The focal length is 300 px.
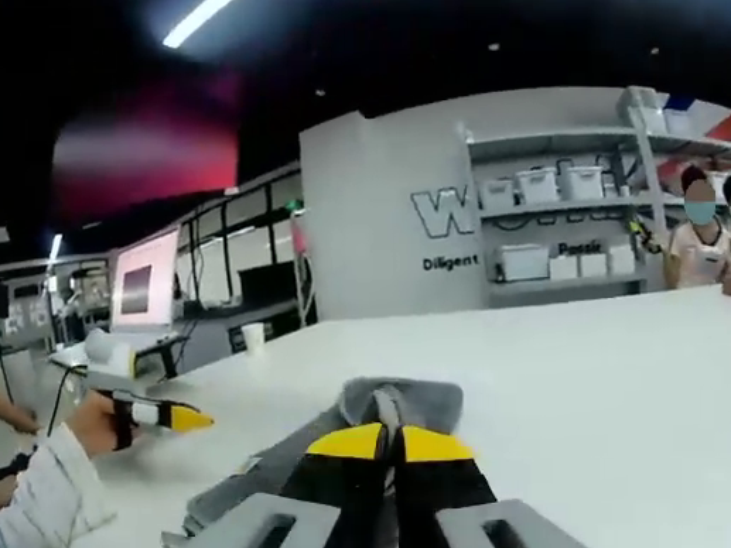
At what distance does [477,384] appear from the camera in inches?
17.37

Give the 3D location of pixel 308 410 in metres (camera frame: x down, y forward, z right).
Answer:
(0.216, 0.437, -0.092)

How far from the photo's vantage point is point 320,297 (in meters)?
3.193

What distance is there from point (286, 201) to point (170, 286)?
11.834 ft

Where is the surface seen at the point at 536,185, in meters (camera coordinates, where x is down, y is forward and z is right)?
(-0.644, 1.808, 1.196)

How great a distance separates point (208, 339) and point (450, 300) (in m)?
2.193

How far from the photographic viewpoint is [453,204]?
267.8 centimetres

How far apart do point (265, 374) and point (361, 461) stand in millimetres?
638

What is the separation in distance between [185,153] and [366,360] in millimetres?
653

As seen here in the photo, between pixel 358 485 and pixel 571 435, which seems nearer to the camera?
pixel 358 485

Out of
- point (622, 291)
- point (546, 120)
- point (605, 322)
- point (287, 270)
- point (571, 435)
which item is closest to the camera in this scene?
point (571, 435)

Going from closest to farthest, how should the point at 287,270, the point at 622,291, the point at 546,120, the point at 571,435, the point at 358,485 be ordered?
the point at 358,485
the point at 571,435
the point at 622,291
the point at 546,120
the point at 287,270

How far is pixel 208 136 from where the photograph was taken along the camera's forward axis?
23.23 inches

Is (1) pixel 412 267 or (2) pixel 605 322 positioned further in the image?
(1) pixel 412 267

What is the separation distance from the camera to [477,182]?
98.20 inches

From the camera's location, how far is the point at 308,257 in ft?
9.639

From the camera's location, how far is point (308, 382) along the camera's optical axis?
1.868ft

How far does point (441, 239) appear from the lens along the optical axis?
274.4 centimetres

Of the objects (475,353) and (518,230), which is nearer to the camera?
(475,353)

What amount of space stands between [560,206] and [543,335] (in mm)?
1591

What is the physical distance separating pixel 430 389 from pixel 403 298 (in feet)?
8.340

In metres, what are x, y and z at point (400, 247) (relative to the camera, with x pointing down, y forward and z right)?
(-0.255, 2.897, 0.343)

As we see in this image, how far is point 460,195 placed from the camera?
264.7 centimetres
